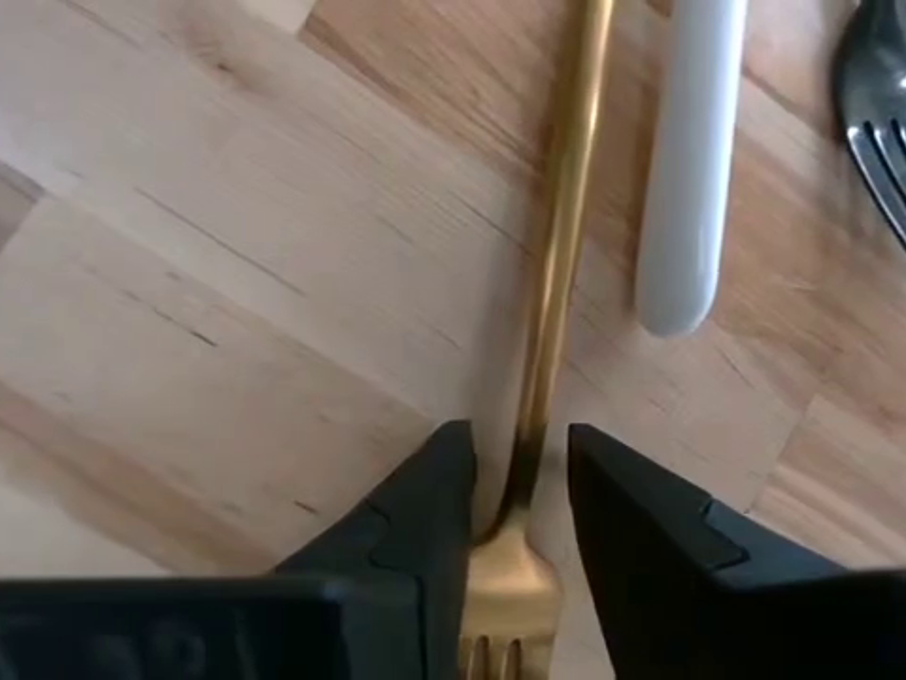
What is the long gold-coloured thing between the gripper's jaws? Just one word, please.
Fork
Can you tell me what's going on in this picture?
A dark gripper is positioned with its jaws on either side of a gold fork on a wooden surface, with a white handle and part of a dark, shiny fork nearby.
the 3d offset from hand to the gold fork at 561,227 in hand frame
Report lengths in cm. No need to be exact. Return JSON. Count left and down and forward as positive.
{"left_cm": -1, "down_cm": -4, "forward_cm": 1}
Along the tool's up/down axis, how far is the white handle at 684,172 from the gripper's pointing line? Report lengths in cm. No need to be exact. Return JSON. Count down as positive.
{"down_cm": -5}
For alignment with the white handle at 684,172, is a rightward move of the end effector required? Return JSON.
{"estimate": true}
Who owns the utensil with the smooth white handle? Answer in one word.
Unknown
